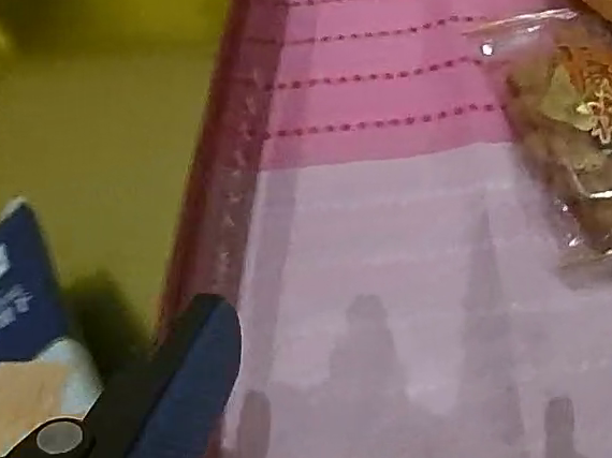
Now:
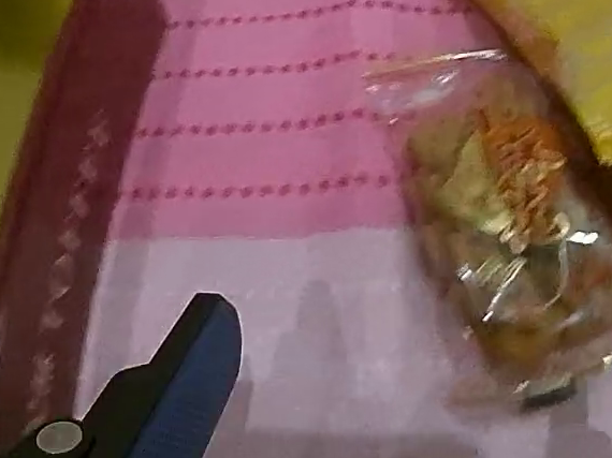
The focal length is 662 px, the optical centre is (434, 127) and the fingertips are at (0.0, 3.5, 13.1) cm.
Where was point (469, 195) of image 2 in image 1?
[563, 105]
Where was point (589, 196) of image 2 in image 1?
out of view
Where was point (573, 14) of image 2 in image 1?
out of view
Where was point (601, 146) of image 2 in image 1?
out of view
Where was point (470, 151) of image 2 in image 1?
[560, 74]
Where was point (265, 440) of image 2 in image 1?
[408, 311]
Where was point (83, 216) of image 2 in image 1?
[247, 151]
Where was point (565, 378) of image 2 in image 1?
out of view
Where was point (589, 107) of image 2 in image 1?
out of view
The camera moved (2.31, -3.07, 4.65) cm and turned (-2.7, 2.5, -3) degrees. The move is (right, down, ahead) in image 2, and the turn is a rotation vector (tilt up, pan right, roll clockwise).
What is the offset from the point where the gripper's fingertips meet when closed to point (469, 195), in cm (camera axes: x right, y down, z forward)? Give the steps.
In image 1: (563, 105)
Lens distortion: small
Without the rotation = (563, 105) rotated by (2.7, -2.5, 3) degrees = (535, 80)
Disparity in y = 80 − 195 = -115 px
Pixels from centre = 80 − 127 = -47 px
Depth = (focal length × move down − pixels from centre × move ahead) / disparity = (662 × (-3.07) − (-47) × 4.65) / (-115) = (-2032.34 − (-218.55)) / (-115) = -1813.79 / (-115) = 15.8 cm
Right of the camera = (x − centre x) × depth / focal length = (469 − 434) × 15.8 / 662 = 0.8 cm
Down from the camera = (y − centre y) × depth / focal length = (195 − 127) × 15.8 / 662 = 1.6 cm
Offset = (right, down, depth) − fingertips = (0.8, 1.6, 15.8) − (0.0, 3.5, 13.1) = (0.8, -1.9, 2.7) cm
Is that point where the fingertips would close? no
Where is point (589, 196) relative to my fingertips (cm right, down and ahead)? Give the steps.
In image 1: out of view, so can't triangulate
Estimated depth ≈ 15.6 cm
Right of the camera ≈ 3.8 cm
Down from the camera ≈ 1.7 cm
Offset = (right, down, depth) − fingertips = (3.8, 1.7, 15.6) − (0.0, 3.5, 13.1) = (3.8, -1.8, 2.5) cm
Is that point where the fingertips would close? no
